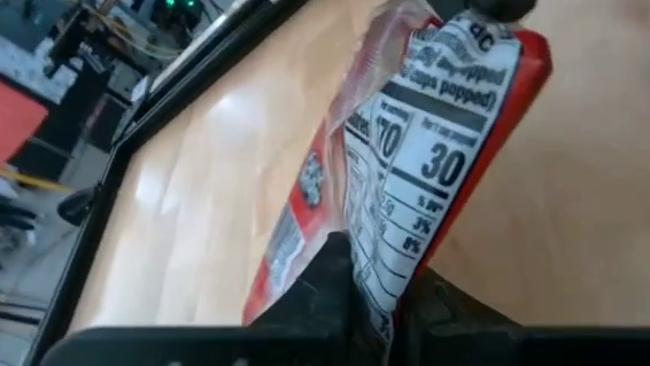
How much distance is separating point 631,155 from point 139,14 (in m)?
5.01

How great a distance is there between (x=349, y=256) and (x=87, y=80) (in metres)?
5.06

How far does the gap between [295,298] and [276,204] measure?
0.17m

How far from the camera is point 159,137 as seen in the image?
1.510 feet

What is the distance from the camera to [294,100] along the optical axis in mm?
284

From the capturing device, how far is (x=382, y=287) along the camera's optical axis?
0.07 metres

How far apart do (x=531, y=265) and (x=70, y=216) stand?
511mm

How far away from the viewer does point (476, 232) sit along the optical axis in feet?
0.46

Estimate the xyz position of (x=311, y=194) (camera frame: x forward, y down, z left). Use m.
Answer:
(0.127, 0.004, 0.004)

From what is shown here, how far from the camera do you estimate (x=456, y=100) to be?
2.54 inches

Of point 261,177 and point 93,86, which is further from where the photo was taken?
point 93,86

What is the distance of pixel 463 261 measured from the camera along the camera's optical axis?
0.14m

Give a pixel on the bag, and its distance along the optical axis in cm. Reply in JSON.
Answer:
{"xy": [439, 164], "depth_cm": 6.6}

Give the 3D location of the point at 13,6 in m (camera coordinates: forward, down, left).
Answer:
(3.618, -1.708, 3.013)

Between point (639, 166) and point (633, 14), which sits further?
point (633, 14)

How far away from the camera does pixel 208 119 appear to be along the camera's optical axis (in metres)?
0.38

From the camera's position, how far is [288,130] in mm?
267

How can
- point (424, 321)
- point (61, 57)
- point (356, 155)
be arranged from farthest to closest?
point (61, 57) → point (356, 155) → point (424, 321)
